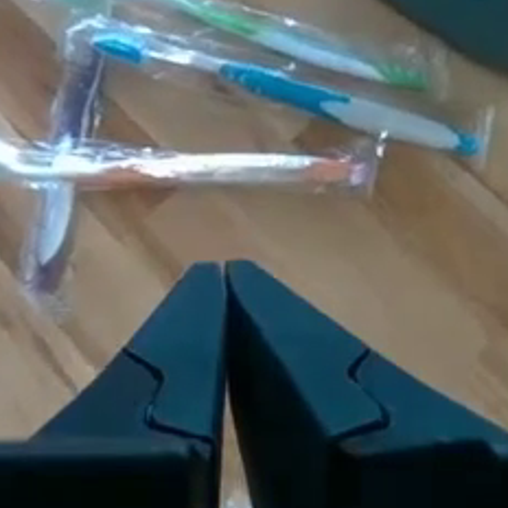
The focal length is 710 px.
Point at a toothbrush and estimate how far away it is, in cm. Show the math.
Location: (139, 47)
Endpoints: (92, 34), (481, 146)
Size in the image = sqrt((481 - 92)^2 + (146 - 34)^2) = 405 px
Actual size ≈ 18.2 cm
Depth = focal length * actual size / size in the image = 710 * 18.2 / 405 = 31.9 cm
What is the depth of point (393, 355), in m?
0.285
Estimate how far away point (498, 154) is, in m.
0.309
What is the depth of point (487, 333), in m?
0.284
